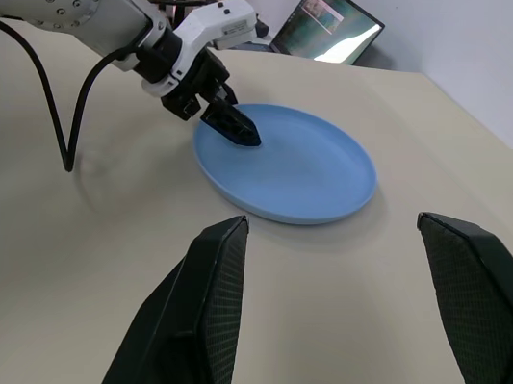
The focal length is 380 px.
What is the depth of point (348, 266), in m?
0.32
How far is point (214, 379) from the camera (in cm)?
6.6
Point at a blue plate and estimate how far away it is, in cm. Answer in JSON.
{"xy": [309, 175], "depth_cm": 39.1}
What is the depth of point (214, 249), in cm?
7.6
